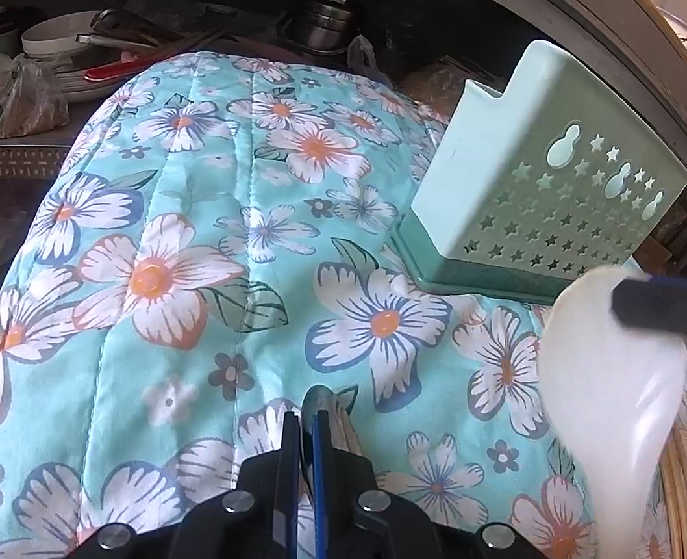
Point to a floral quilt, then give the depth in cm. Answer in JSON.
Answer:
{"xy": [173, 276], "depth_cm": 14.8}

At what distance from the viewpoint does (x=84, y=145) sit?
8.33 inches

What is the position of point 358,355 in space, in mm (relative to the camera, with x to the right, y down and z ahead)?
(6, 31, 160)

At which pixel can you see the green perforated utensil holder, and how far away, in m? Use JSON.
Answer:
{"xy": [530, 199], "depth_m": 0.188}

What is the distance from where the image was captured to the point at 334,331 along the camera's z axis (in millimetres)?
164

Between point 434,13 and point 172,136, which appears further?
point 434,13

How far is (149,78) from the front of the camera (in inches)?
10.97

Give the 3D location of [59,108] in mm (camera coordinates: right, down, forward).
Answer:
(-368, -245, 399)

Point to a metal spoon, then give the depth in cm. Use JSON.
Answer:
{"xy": [336, 426], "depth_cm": 11.3}

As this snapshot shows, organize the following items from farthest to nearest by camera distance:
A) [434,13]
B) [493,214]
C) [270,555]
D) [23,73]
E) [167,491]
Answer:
[434,13]
[23,73]
[493,214]
[167,491]
[270,555]

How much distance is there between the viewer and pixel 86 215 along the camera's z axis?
0.159 metres

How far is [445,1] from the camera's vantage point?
2.246 feet

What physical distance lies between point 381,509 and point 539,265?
8.08 inches

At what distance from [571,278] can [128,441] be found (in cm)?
28.0

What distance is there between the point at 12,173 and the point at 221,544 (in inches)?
22.52

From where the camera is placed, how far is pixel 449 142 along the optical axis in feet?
0.650

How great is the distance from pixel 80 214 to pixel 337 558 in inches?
7.04

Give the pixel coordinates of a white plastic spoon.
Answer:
(609,394)

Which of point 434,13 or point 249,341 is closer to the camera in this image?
point 249,341

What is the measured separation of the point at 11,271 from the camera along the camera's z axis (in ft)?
0.450

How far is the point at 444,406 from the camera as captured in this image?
163 millimetres
